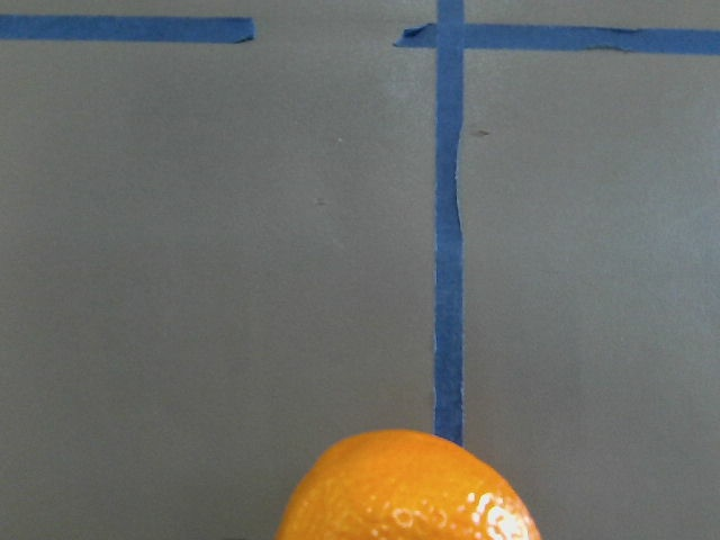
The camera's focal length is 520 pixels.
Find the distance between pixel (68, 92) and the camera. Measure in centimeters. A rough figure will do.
About 19 centimetres.
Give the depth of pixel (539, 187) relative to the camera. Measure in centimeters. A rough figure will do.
About 19 centimetres.
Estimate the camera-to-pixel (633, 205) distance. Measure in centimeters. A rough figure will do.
About 18 centimetres.
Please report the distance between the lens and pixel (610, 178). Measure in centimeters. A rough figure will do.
About 19 centimetres.
